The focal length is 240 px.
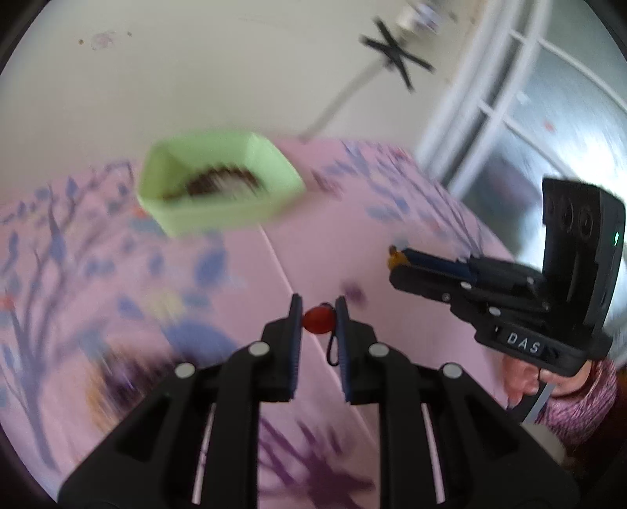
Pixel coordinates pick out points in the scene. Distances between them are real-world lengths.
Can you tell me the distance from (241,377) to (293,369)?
18 millimetres

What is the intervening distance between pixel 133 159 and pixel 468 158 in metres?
0.74

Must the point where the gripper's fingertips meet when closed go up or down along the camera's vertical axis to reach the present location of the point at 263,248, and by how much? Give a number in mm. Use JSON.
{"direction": "up", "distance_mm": 35}

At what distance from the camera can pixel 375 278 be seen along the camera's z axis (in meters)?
0.26

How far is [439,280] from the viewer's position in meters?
0.13

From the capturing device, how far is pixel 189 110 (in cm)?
28.1

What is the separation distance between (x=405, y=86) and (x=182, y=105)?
46.0cm

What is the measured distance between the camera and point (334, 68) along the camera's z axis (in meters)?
0.34

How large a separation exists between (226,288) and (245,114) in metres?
0.29

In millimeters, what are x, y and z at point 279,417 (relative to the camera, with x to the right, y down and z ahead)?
(-26, 120, 139)

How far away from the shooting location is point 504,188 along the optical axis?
479 mm

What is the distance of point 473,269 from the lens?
0.15 m

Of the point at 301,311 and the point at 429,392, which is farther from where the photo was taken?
the point at 301,311

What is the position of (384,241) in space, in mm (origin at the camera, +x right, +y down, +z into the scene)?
(88, -9, 304)

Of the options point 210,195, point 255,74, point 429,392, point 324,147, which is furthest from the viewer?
point 324,147

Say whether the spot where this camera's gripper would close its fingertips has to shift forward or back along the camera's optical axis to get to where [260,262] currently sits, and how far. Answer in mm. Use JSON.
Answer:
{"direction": "forward", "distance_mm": 100}

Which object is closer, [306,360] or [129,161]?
[306,360]

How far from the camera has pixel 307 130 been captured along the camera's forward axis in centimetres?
42.2

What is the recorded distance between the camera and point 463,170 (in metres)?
0.54

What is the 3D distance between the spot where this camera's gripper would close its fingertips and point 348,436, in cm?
10.9

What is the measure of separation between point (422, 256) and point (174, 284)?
0.663ft

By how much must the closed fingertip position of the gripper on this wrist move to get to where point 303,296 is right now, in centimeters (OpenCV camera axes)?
(-1.1, 0.9, 8.7)

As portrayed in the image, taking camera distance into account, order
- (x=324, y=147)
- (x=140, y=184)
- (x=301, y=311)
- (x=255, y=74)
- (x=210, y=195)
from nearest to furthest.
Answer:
(x=301, y=311)
(x=140, y=184)
(x=210, y=195)
(x=255, y=74)
(x=324, y=147)

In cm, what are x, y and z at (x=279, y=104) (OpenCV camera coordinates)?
(-6.1, -24.3, 35.4)

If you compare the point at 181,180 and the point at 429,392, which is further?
the point at 181,180

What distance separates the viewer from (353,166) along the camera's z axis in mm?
450

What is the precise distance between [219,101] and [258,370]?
1.218 ft
